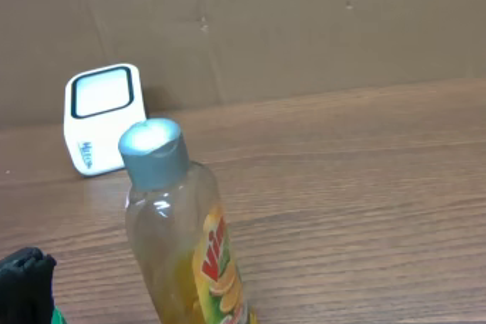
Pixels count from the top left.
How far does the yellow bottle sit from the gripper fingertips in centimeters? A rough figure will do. 15
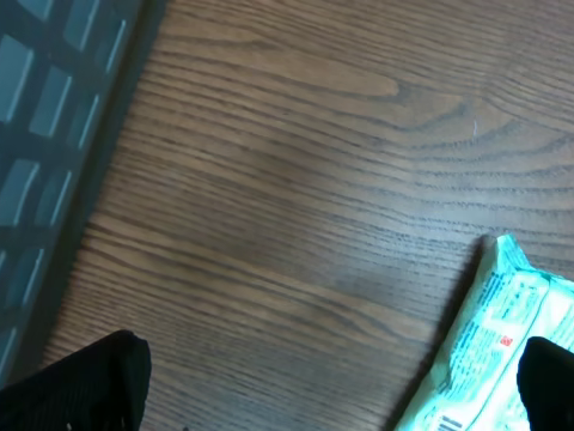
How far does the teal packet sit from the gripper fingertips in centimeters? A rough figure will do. 13
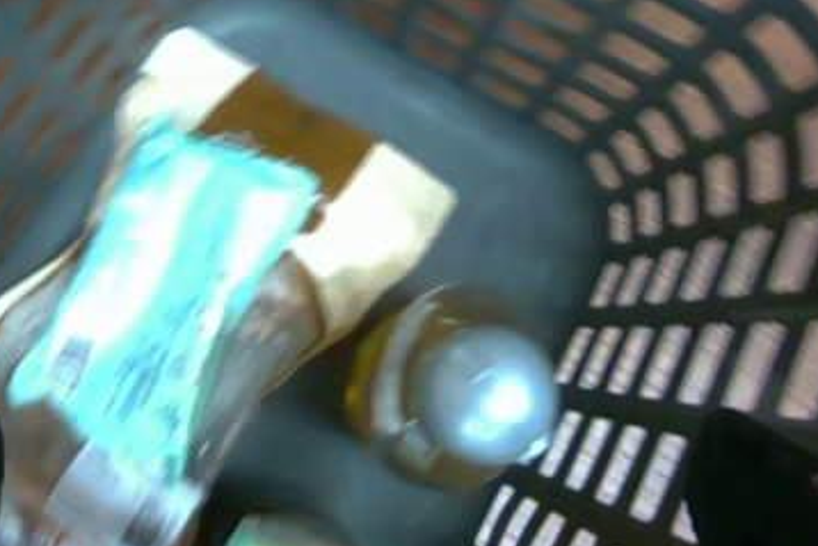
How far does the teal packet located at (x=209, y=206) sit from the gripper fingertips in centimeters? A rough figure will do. 19
